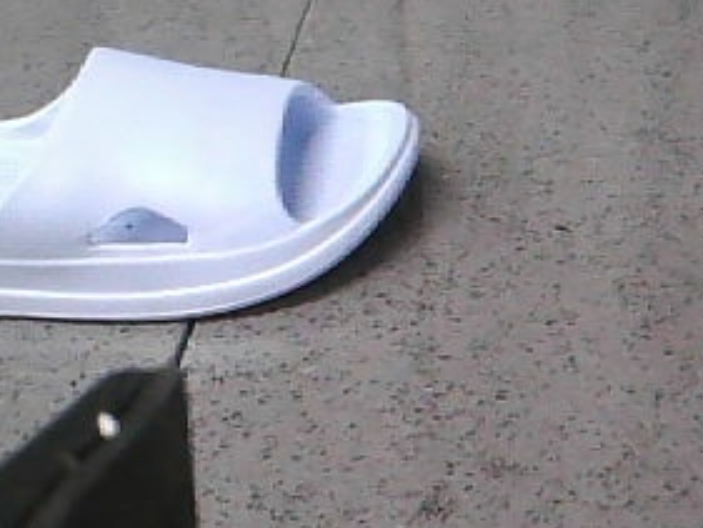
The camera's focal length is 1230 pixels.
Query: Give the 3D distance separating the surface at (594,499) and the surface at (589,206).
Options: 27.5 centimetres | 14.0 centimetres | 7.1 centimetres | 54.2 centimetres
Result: 14.0 centimetres
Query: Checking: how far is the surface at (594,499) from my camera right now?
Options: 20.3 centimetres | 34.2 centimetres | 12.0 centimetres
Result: 34.2 centimetres
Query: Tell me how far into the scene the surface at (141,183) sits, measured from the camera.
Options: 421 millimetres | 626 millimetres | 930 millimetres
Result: 421 millimetres
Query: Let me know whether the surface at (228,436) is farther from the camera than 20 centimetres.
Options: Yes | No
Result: Yes
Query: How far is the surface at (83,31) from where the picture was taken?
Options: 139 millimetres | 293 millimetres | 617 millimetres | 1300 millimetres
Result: 617 millimetres
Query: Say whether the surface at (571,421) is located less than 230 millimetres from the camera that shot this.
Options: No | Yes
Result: No
